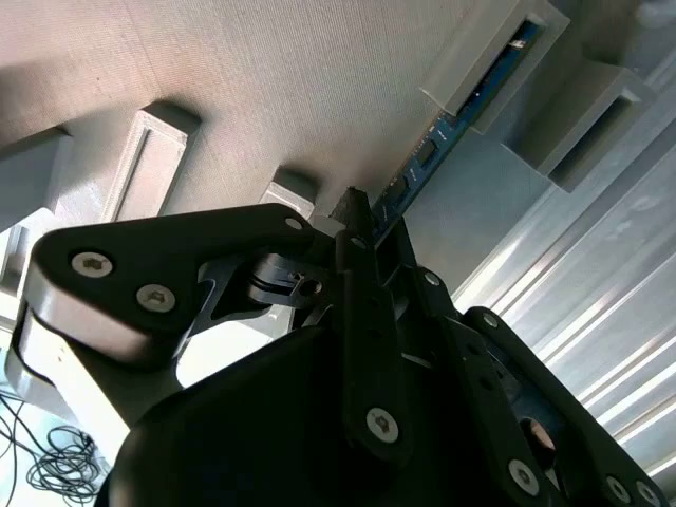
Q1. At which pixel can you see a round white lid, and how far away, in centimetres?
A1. I can't answer that: there isn't a round white lid in the photo.

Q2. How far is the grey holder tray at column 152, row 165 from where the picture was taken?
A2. Its depth is about 14.1 cm.

